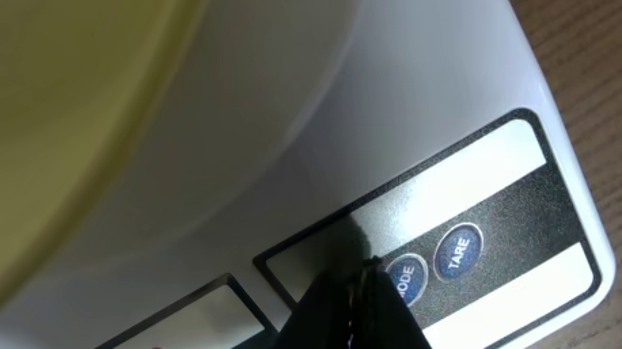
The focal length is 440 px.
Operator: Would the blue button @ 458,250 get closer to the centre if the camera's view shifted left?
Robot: no
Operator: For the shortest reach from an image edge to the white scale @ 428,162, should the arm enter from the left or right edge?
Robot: right
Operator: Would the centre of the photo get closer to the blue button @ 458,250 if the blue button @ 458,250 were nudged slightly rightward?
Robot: no
